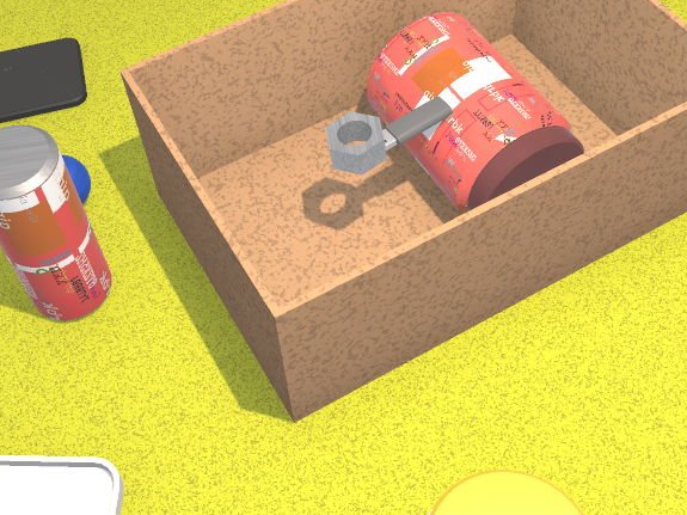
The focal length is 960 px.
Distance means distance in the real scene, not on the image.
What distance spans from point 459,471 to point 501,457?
1.00 inches

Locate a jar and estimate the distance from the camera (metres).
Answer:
(483, 103), 0.579 metres

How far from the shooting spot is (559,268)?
0.596 m

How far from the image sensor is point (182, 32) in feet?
2.472

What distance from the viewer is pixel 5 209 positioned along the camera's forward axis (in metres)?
0.504

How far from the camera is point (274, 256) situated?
62.5 centimetres

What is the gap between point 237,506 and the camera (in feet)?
1.753

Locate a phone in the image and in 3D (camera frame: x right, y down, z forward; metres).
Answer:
(18, 81), at (-0.249, -0.135, 0.718)

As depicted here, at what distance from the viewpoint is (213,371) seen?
1.910ft

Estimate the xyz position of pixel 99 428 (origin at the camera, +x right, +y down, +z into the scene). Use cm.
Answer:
(-14.4, 10.1, 56.3)

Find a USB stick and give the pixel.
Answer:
(416, 122)

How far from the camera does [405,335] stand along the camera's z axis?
55.2 cm

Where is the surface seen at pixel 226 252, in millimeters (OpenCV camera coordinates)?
(-62, -3, 506)

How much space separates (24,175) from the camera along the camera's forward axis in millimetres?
501

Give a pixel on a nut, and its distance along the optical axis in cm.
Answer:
(356, 132), 56.9 cm

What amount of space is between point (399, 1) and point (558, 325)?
9.36 inches
